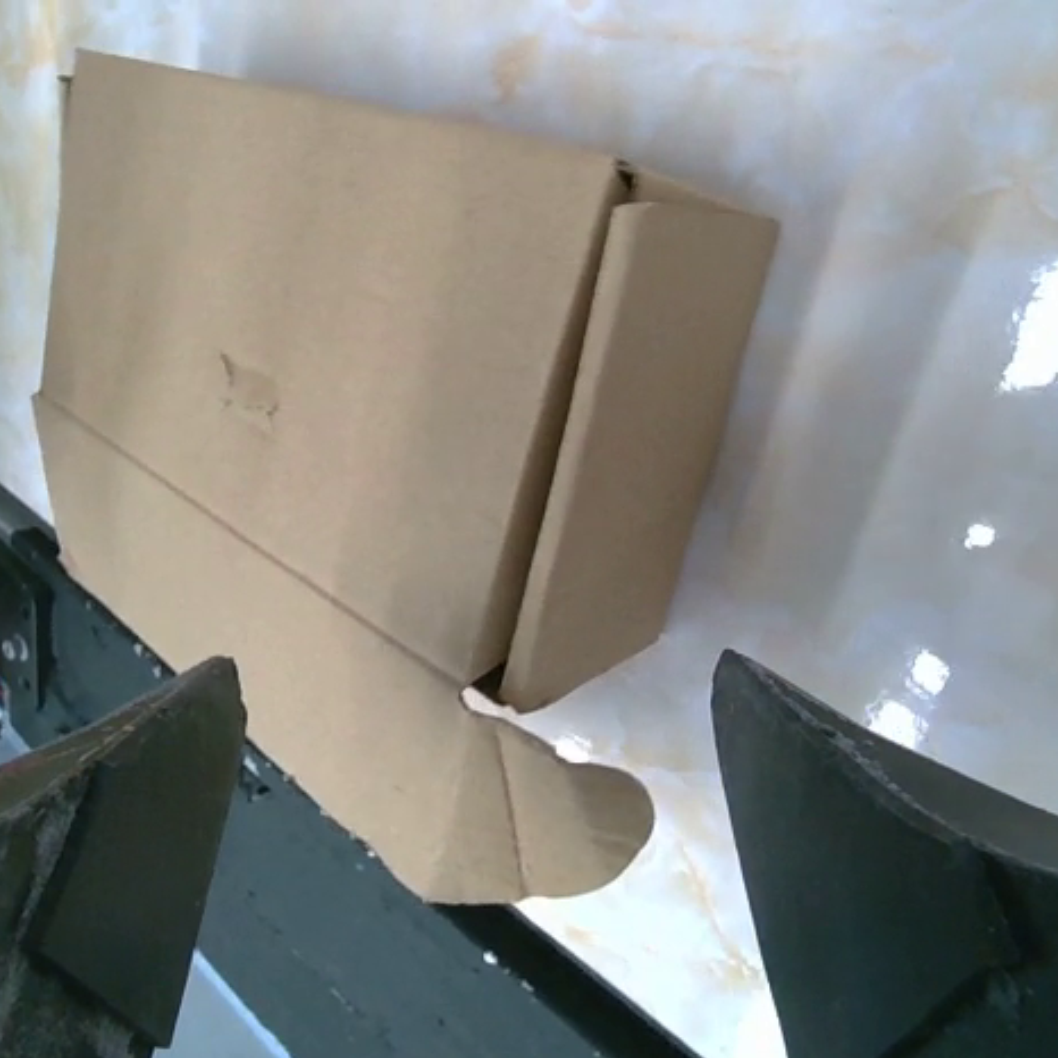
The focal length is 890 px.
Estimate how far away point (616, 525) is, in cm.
16.2
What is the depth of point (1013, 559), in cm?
15.1
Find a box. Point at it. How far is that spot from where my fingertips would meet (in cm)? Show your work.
Where the fingertips would meet: at (479, 673), depth: about 14.9 cm
Box: at (389, 373), depth: about 16.3 cm
Forward = object depth - fingertip depth = 16.3 - 14.9 = 1.4 cm
Right of the fingertips: about -1.7 cm
Down from the fingertips: about -5.3 cm
Total distance = sqrt(forward^2 + right^2 + down^2) = sqrt(1.4^2 + (-1.7)^2 + (-5.3)^2) = 5.7 cm
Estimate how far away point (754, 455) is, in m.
0.178
